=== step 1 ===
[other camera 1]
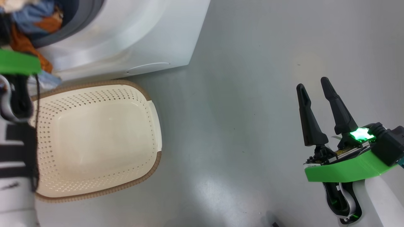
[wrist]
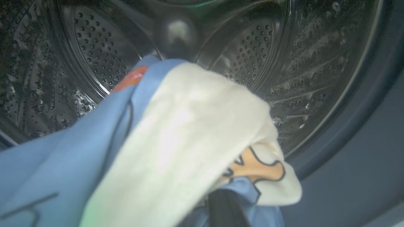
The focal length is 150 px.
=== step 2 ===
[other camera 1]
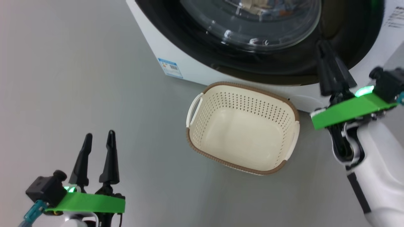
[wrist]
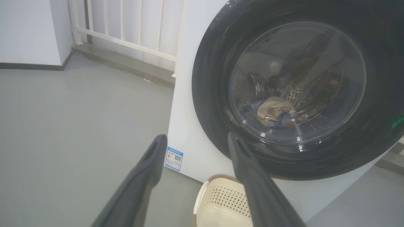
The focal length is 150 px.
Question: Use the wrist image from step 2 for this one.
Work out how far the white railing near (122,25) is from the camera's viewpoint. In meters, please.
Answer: About 1.302 m from the camera.

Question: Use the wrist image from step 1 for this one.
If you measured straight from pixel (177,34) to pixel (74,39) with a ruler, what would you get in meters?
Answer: I'd say 0.227 m.

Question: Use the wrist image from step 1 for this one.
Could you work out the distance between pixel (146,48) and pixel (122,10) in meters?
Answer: About 0.085 m.

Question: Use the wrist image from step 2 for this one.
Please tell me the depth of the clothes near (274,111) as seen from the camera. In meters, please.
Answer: Roughly 0.494 m from the viewpoint.

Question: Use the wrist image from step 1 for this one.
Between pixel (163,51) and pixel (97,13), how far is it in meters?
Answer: roughly 0.155 m

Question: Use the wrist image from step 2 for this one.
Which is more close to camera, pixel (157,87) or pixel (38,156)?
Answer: Pixel (38,156) sits closer.

